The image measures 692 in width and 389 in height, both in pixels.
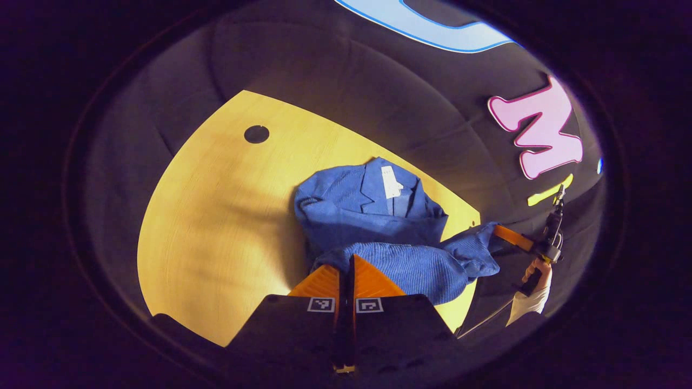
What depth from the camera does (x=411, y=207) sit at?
439 mm

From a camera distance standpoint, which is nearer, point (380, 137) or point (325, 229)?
point (325, 229)

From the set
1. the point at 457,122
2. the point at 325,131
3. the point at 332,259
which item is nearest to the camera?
the point at 332,259

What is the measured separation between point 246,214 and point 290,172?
0.442 feet

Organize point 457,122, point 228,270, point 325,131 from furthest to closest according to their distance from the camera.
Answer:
point 325,131, point 457,122, point 228,270

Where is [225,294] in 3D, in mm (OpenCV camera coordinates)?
(-222, 196, 211)

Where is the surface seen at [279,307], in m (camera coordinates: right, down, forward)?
(-0.033, 0.060, 0.065)

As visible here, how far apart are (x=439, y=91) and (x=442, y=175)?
0.369 meters

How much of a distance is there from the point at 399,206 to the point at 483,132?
0.318 meters

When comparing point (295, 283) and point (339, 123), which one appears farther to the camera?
point (339, 123)

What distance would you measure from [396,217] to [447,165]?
277 mm

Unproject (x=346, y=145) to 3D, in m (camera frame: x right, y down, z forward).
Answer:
(0.001, -0.165, 0.432)

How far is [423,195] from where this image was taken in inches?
18.58

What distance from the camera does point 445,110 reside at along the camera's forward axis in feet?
0.927

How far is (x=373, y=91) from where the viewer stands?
11.21 inches

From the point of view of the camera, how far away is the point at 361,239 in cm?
34.9

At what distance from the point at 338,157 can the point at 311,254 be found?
0.265m

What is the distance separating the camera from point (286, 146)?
0.362 m

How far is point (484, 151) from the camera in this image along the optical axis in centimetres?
35.0

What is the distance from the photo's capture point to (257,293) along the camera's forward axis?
239 millimetres

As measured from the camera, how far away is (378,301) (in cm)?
7.3

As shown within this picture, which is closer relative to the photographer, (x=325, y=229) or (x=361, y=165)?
(x=325, y=229)

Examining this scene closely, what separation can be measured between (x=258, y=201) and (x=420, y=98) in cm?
40.4
